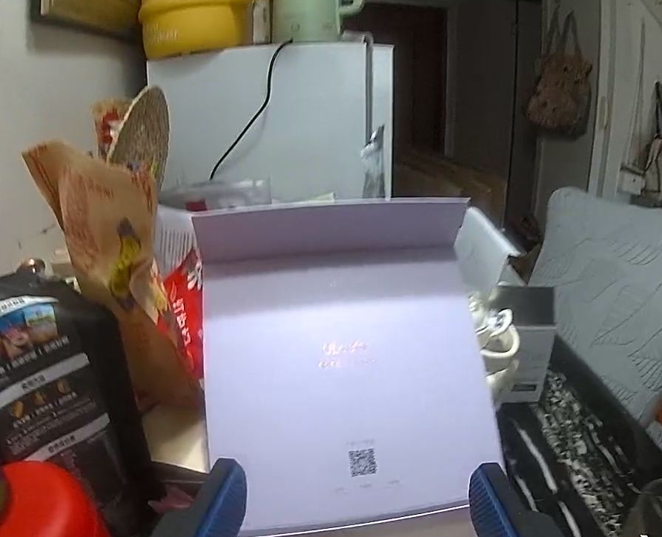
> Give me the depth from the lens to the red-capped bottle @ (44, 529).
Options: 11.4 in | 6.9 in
6.9 in
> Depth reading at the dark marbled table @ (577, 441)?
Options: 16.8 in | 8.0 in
16.8 in
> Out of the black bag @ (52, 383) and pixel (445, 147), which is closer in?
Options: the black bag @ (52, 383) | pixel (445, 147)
the black bag @ (52, 383)
